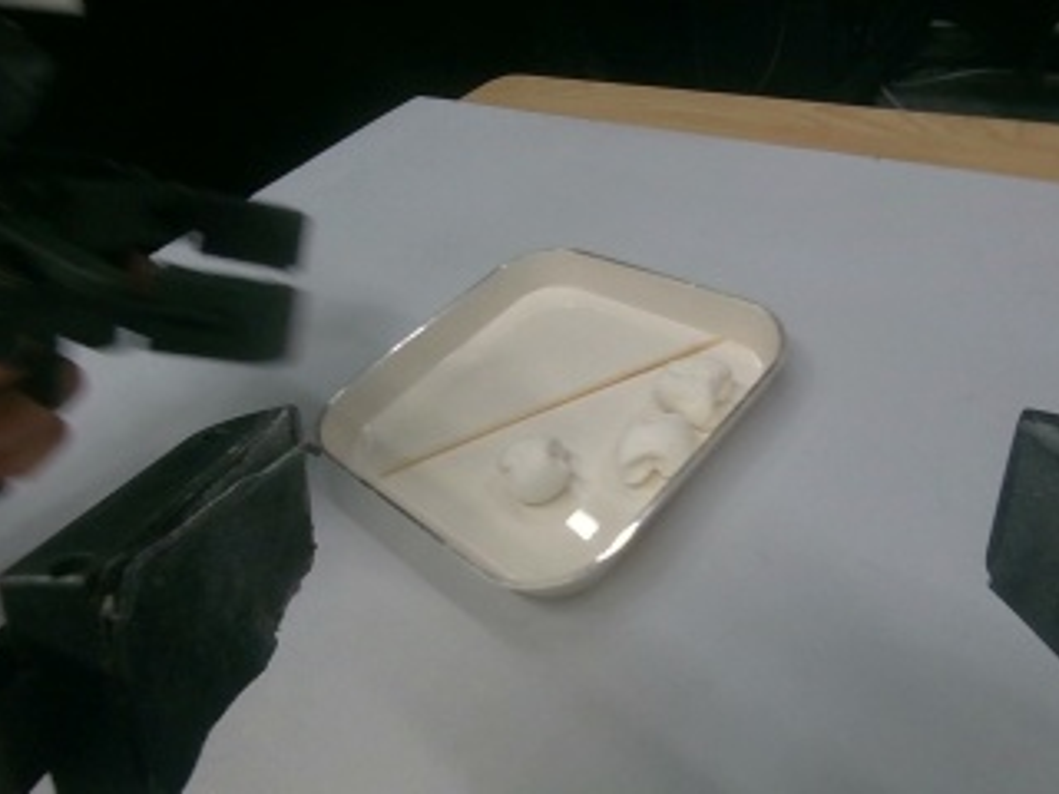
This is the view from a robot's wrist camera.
Determine the physical width of the white marshmallow seen at (534, 464). Measure in inches. No need to be exact. 1
the white marshmallow seen at (534, 464) vs the tray seen at (537, 368), which is further away tray
Determine the distance from the white marshmallow seen at (534, 464) to the tray seen at (537, 368). Measure in inches. No need to be exact. 3
